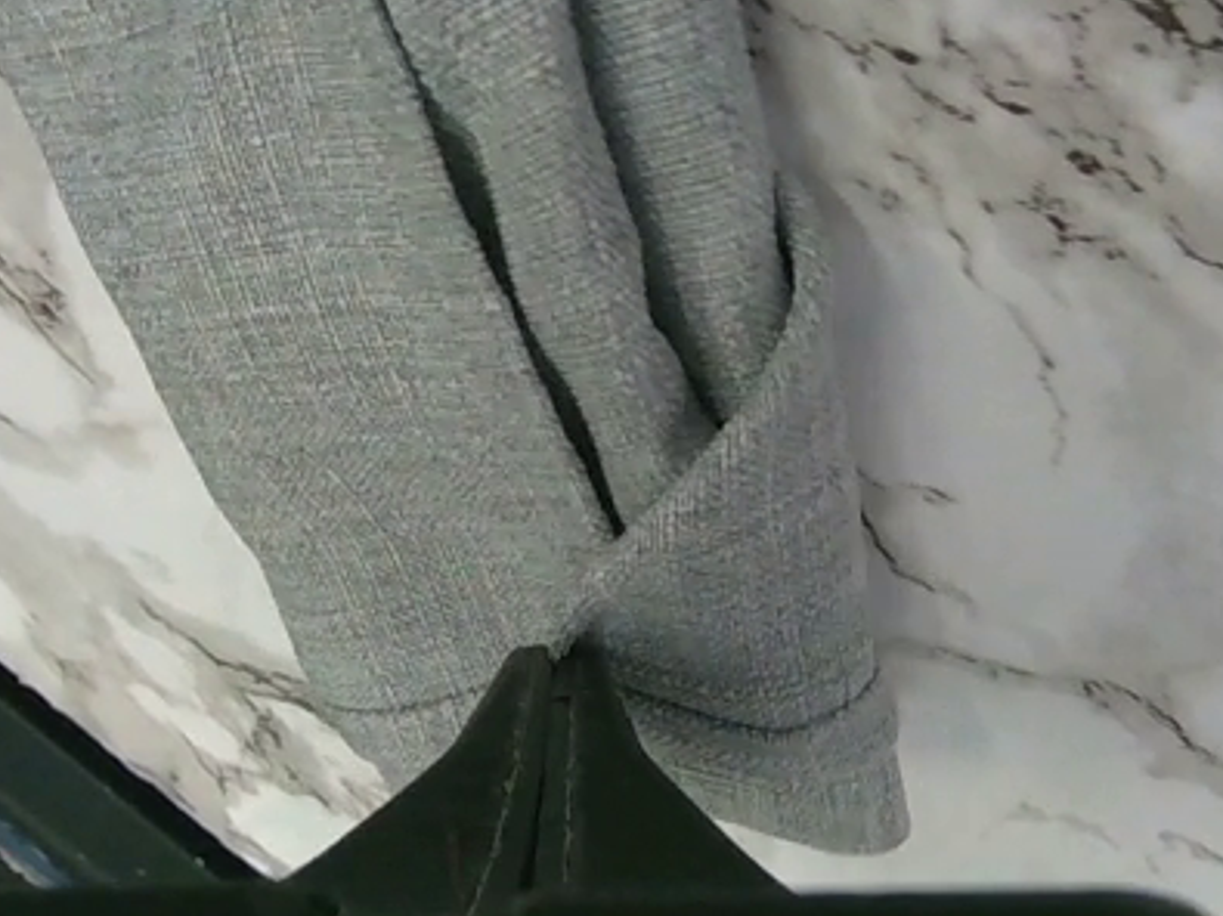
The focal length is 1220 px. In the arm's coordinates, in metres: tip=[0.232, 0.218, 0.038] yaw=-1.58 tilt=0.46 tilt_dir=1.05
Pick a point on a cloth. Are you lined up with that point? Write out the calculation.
Cloth: pixel (369, 60)
Going straight down, the gripper lands at: (638, 554)
Offset right in the image ≈ -0.021 m
Offset up in the image ≈ 0.070 m
Image right, in the arm's axes = (cos(yaw), sin(yaw)) = (cos(-1.58), sin(-1.58)) = (-0.009, -1.000)
Image up, in the arm's axes = (-sin(yaw), cos(yaw)) = (1.000, -0.009)
Move = offset right × image right + offset up × image up = -0.021 × (-0.009, -1.000) + 0.070 × (1.000, -0.009) = (0.070, 0.020) m
Goal = tip + move = (0.232, 0.218) + (0.070, 0.020) = (0.302, 0.238) m
Length of the move = √(0.070² + 0.020²) = 0.073 m
Lined up (within 0.02 m)? 0.073 ≥ 0.02, so no
